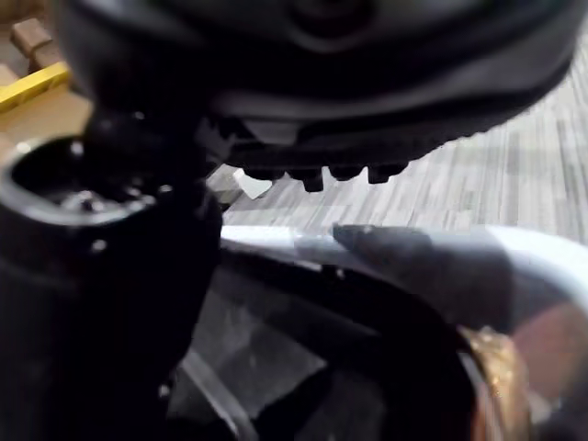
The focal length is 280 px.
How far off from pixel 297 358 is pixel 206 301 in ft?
0.125

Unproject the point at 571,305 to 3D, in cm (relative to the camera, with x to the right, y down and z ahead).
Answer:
(6.9, 2.0, 6.9)

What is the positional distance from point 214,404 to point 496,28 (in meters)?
0.100

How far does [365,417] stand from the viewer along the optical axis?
0.248ft

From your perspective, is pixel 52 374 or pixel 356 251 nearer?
pixel 52 374

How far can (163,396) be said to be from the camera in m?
0.064

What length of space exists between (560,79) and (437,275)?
0.056 metres

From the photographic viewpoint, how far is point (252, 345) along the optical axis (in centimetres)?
8.8

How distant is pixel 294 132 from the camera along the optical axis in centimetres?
6.5

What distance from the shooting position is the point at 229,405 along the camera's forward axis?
0.247 ft

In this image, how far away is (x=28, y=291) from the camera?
0.133 ft

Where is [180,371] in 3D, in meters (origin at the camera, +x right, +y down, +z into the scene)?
(-0.033, 0.041, 0.077)

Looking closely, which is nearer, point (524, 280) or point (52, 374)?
point (52, 374)

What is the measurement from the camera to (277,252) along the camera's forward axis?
0.309 feet

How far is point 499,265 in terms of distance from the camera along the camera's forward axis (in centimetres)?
8.1

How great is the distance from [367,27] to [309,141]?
3.2 centimetres

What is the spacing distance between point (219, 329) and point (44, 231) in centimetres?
6.3

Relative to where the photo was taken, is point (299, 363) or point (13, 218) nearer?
point (13, 218)

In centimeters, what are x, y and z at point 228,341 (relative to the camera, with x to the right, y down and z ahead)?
(-2.3, 3.7, 8.8)

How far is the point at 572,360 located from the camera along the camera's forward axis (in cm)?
6.7
